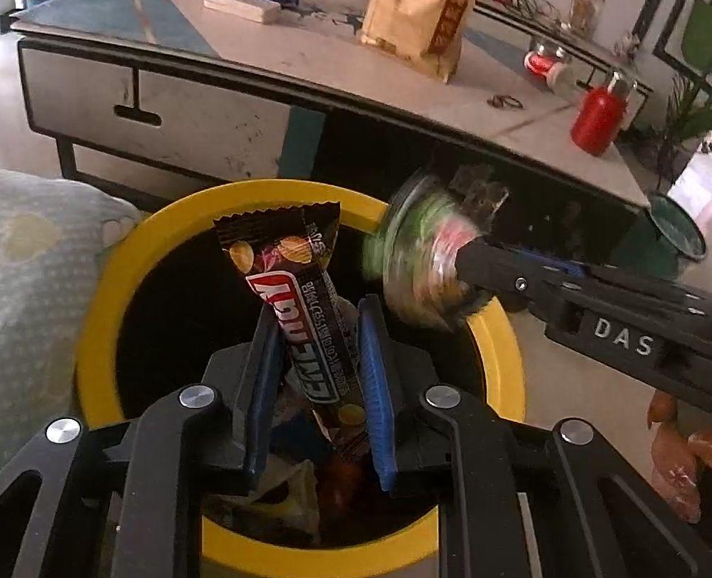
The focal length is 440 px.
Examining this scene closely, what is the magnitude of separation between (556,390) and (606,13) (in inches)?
74.28

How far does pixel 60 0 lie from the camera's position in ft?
2.053

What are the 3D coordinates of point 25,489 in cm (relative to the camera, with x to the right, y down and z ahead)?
(-5.3, 3.7, 5.2)

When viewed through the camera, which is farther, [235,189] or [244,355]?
[235,189]

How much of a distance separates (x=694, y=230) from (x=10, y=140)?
6.886 feet

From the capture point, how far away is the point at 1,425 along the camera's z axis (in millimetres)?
124

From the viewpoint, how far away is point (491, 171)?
0.692 meters

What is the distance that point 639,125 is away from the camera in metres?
1.928

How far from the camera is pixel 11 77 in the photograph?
1.116m

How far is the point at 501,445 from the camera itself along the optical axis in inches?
2.77

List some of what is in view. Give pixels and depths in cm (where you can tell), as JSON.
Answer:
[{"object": "yellow paper bag", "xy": [418, 8], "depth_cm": 64.6}, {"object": "dark candy-bar wrapper", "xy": [297, 293], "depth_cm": 10.3}, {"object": "yellow-rimmed bin", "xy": [104, 328], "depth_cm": 21.4}, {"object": "red bottle", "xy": [599, 118], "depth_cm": 70.3}, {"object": "blurred green snack wrapper", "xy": [411, 250]}]

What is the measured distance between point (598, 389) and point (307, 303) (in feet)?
3.774

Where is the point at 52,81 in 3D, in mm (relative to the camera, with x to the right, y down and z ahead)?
(-596, -385, 638)

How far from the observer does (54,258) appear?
0.172 m

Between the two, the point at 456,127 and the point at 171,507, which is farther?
the point at 456,127

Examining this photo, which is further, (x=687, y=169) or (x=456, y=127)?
(x=687, y=169)

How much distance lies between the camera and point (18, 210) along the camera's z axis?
0.574 ft

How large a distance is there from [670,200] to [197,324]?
1.390 meters
